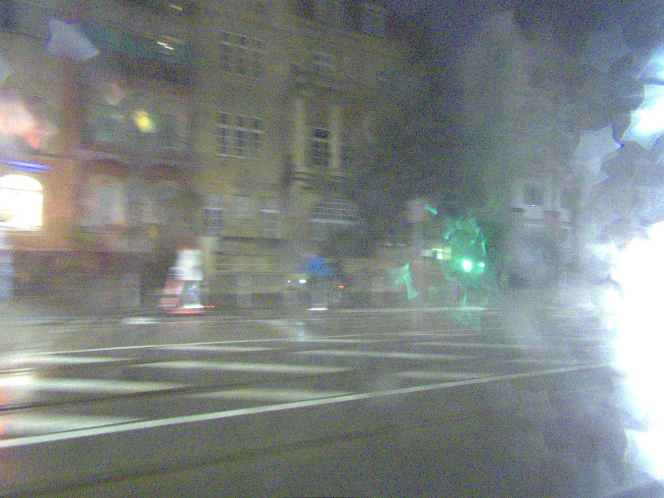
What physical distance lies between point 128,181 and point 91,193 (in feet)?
5.13

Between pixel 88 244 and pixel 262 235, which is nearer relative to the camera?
pixel 88 244

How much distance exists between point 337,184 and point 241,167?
4950 mm

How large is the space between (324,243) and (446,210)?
6.19 metres

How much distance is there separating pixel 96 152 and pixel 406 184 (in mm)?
12832

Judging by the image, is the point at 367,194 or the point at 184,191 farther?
the point at 367,194

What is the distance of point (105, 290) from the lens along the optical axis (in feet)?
43.0

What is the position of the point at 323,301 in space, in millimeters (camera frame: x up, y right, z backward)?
(-1479, -233, -11963)

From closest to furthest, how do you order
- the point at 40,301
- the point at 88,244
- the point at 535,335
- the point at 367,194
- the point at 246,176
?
the point at 535,335 → the point at 40,301 → the point at 88,244 → the point at 367,194 → the point at 246,176

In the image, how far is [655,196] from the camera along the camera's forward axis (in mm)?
36021

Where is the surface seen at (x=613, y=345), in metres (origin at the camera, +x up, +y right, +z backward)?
(-1.62, 4.90, -7.14)

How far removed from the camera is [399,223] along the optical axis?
17130 millimetres

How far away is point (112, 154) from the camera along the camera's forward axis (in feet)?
54.7

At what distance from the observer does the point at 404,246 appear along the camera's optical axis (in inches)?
981

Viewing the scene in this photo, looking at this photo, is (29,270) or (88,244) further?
(88,244)

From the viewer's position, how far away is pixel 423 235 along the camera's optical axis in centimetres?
2070

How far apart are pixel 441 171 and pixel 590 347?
38.7ft

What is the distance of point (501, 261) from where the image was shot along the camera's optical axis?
19477 mm

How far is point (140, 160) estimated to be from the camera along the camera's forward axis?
17074 millimetres

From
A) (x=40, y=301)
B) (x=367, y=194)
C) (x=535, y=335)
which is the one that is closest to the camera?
(x=535, y=335)

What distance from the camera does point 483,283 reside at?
1971 cm

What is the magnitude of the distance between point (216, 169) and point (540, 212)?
75.9ft

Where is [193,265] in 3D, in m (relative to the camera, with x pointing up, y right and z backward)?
(-0.42, -3.69, -10.88)
